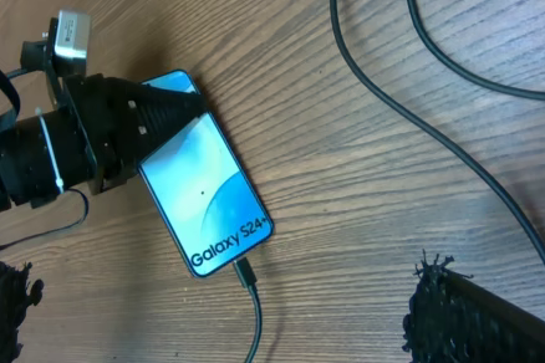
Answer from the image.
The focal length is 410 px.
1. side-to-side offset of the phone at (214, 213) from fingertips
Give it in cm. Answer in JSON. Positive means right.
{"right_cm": -0.8}
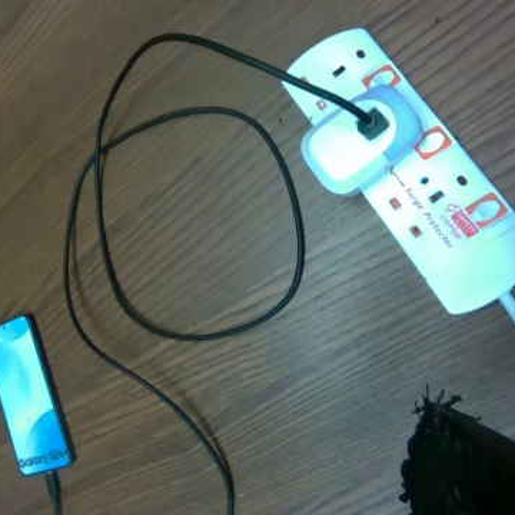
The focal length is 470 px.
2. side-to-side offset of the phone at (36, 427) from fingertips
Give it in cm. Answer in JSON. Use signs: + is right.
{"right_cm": -16.2}
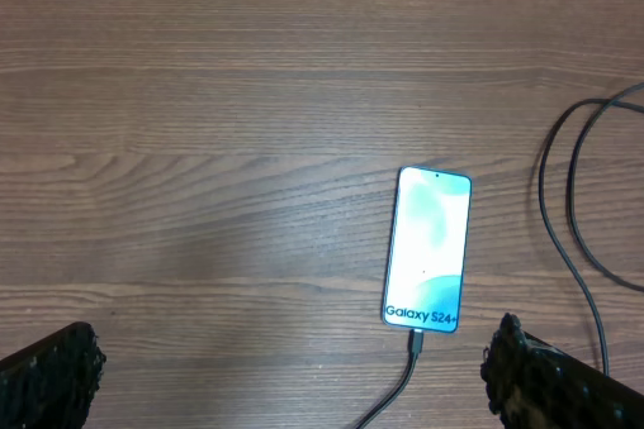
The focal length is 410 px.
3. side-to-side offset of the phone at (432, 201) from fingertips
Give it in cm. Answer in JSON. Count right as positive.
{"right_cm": 13.3}
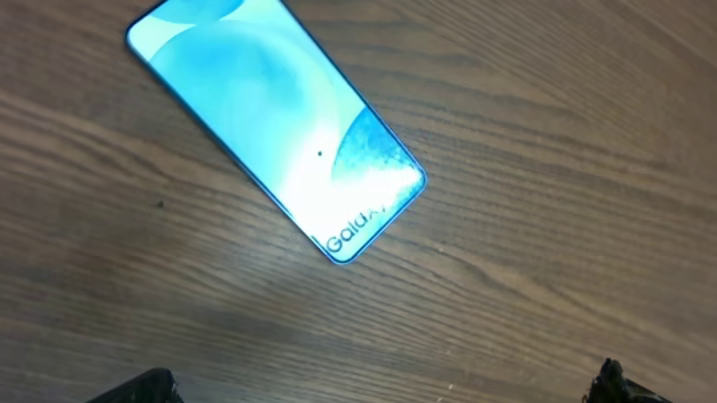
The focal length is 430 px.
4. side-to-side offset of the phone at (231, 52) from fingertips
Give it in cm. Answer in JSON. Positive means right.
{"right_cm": -7.9}
